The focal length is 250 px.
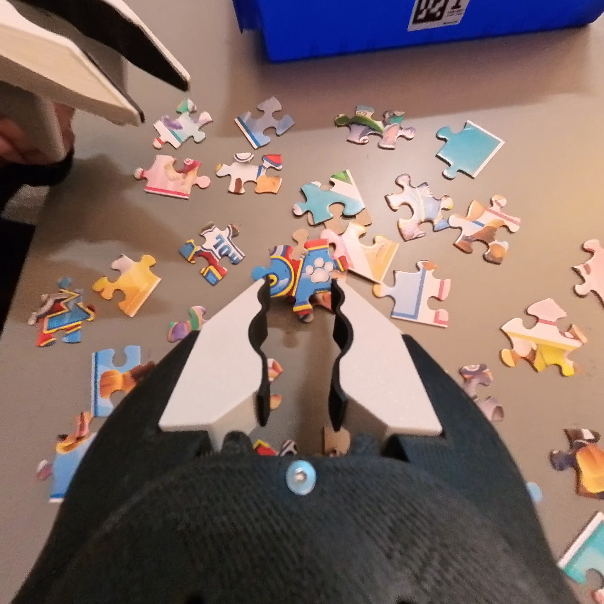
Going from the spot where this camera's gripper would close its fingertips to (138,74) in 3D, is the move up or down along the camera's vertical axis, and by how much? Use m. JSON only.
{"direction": "up", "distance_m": 0.191}

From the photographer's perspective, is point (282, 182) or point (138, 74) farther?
point (138, 74)

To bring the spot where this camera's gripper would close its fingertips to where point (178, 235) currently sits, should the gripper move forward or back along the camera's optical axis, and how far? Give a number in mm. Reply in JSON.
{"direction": "forward", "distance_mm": 40}

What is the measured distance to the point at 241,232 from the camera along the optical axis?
0.190 metres

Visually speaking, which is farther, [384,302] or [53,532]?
[384,302]

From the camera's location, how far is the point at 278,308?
0.175m

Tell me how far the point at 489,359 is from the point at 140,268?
0.809ft

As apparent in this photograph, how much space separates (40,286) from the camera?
19.0 centimetres

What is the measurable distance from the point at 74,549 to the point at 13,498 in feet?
0.660

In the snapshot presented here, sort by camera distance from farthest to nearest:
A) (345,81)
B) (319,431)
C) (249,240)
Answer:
(345,81) → (249,240) → (319,431)

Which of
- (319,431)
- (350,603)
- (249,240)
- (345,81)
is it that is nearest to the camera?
(350,603)

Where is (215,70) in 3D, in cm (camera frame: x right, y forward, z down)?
(-7.7, 22.4, -20.4)

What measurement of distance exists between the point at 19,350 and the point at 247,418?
218mm

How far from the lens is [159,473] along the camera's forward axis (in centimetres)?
5.4

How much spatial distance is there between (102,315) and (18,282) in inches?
3.68

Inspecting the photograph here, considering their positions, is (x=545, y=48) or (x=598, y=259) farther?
(x=545, y=48)

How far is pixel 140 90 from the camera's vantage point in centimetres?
22.5

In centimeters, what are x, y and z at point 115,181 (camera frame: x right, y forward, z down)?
(-15.1, 20.6, -9.8)

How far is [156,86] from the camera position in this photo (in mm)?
225

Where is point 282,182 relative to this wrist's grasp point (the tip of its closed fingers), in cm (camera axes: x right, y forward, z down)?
(-1.5, 4.3, -7.8)

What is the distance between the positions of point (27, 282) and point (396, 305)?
0.272m

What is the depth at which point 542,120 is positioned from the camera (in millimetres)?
191

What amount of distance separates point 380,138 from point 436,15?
9.9 centimetres

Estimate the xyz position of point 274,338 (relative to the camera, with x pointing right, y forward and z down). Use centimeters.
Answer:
(-1.8, 17.1, 2.4)

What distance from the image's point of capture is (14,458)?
0.165 meters

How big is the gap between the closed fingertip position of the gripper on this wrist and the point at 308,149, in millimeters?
117

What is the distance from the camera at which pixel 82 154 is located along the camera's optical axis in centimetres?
21.4
